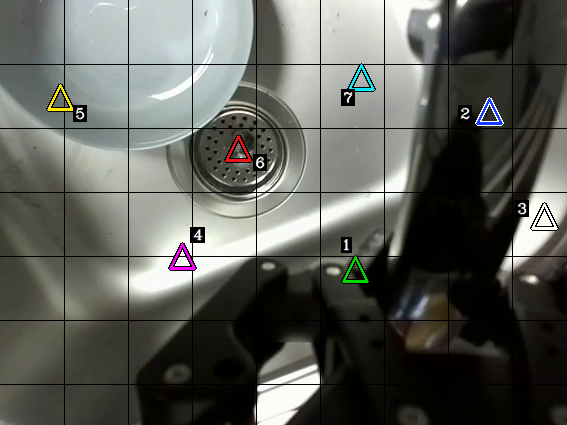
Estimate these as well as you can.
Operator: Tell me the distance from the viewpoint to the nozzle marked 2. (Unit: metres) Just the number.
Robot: 0.092
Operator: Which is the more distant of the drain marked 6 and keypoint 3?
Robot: drain marked 6
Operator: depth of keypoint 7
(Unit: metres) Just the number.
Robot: 0.375
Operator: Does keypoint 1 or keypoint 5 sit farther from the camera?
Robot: keypoint 5
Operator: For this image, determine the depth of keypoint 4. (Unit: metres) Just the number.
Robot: 0.413
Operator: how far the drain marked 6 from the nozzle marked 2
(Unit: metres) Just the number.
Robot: 0.308
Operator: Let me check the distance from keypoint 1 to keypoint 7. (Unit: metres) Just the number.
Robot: 0.284
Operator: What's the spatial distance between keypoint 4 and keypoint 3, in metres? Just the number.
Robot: 0.299
